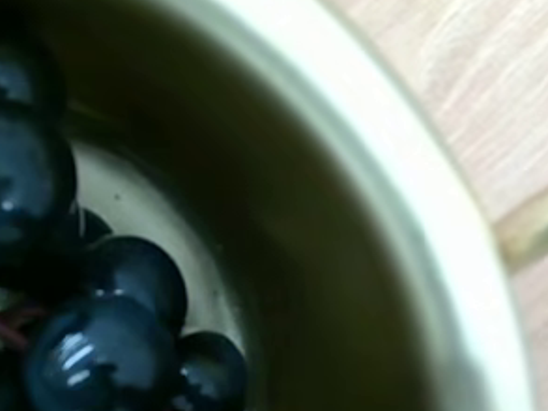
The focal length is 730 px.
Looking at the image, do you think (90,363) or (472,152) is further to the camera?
(472,152)

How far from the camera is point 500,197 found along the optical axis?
0.172 m

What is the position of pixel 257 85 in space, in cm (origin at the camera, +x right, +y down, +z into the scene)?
(-0.2, -1.4, 8.7)

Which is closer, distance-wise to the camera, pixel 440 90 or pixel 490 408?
pixel 490 408

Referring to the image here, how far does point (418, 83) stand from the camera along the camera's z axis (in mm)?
166

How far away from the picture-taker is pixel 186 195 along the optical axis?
14.9 centimetres

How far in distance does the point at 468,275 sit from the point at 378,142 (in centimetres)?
1.9

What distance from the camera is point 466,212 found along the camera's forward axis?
0.286ft

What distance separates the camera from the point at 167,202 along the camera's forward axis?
15.0 centimetres

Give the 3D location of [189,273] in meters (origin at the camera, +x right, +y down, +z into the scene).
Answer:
(-0.018, 0.015, 0.153)

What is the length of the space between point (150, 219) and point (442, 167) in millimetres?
79

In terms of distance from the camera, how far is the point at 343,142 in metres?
0.086

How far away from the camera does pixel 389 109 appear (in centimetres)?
8.5

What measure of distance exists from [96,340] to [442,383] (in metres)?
0.043

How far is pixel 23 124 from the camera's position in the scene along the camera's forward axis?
82 millimetres

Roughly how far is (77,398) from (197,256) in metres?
0.073

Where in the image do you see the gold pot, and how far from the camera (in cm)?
(408, 297), 9.1 cm

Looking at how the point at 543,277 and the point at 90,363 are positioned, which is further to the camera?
the point at 543,277
